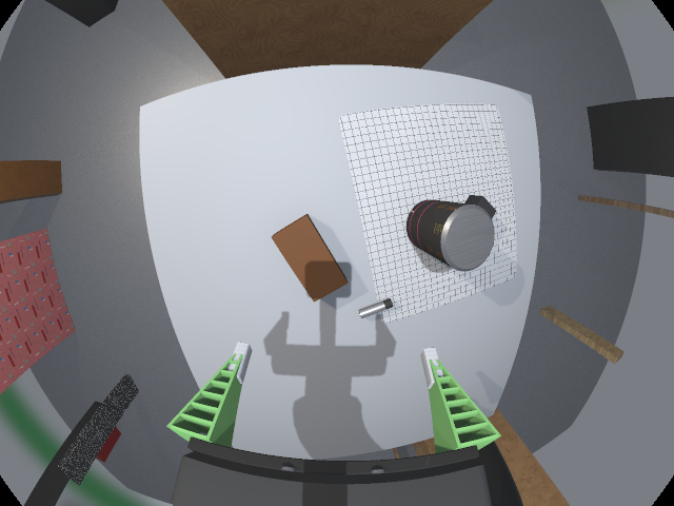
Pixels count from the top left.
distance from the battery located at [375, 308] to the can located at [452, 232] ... 16.8 cm
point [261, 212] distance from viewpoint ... 32.1 cm
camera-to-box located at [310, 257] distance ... 31.8 cm
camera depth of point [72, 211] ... 102.2 cm
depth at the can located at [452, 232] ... 23.7 cm
